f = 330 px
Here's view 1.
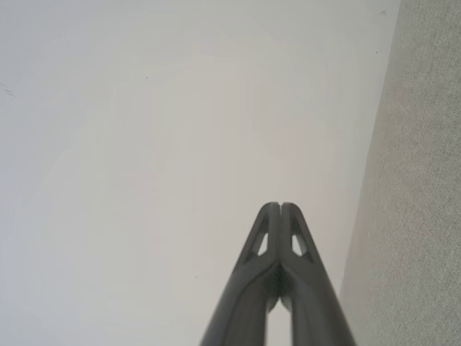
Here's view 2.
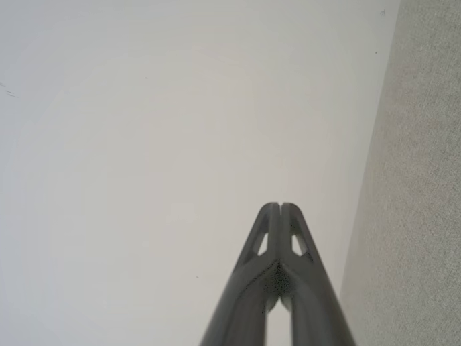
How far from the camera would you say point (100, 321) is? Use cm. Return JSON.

{"result_cm": 78.9}

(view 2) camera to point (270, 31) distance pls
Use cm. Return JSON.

{"result_cm": 49.8}

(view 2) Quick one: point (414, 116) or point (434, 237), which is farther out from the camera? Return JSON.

{"result": "point (414, 116)"}

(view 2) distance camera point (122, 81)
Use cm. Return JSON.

{"result_cm": 54.8}

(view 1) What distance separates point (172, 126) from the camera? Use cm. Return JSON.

{"result_cm": 57.9}

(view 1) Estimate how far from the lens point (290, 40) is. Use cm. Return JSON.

{"result_cm": 49.9}

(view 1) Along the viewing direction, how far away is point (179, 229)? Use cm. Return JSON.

{"result_cm": 67.6}

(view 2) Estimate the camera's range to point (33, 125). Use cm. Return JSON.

{"result_cm": 58.9}

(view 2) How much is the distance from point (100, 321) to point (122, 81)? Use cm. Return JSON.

{"result_cm": 54.4}

